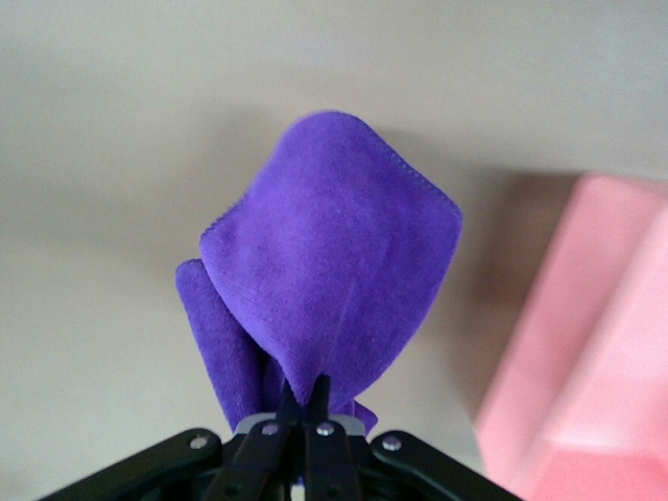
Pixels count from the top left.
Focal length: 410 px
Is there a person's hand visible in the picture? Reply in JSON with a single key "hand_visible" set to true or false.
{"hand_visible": false}
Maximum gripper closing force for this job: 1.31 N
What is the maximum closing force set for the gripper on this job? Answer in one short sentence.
The maximum gripper closing force is 1.31 N.
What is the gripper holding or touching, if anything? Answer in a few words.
A purple cloth
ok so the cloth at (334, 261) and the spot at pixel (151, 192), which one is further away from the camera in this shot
The spot at pixel (151, 192).
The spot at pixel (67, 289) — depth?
35.9cm.
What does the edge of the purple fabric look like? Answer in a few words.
Stitched along the edge
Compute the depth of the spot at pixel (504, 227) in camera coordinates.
33.5cm.
